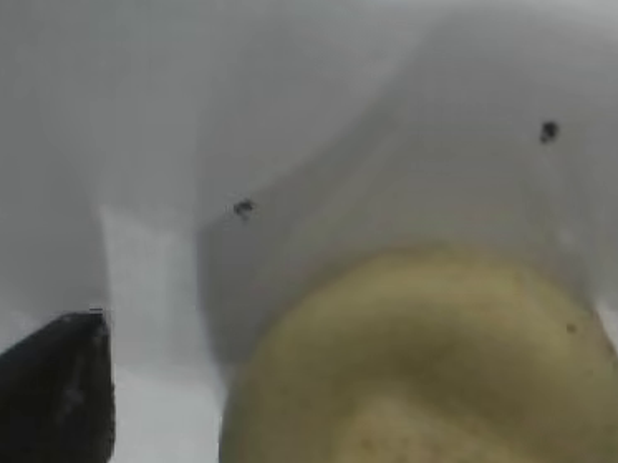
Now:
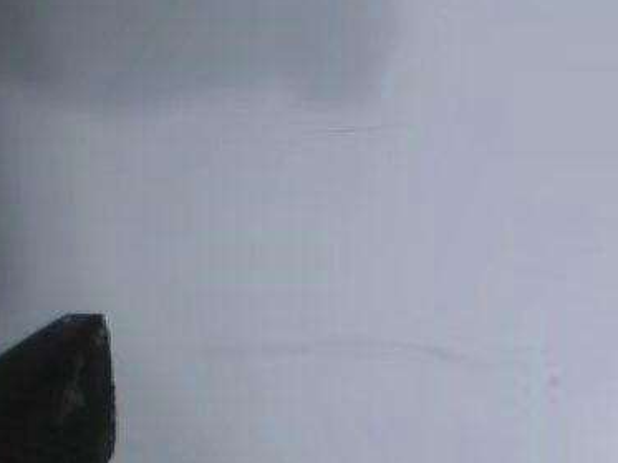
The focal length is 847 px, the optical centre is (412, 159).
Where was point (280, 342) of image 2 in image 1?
out of view
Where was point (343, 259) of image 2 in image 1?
out of view
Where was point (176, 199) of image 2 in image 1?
out of view
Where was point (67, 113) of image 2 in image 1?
out of view
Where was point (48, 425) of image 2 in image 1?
on the gripper
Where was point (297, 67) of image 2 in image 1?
out of view
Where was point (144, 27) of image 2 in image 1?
out of view
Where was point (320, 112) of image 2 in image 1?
out of view
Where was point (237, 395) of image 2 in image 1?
out of view
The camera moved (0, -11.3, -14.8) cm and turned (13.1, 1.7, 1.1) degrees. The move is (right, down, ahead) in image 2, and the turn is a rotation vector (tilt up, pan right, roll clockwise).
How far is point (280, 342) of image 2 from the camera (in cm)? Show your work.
In image 1: out of view, so can't triangulate
Depth: about 27.0 cm
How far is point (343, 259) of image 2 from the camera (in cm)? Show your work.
In image 1: out of view, so can't triangulate
Depth: about 27.1 cm
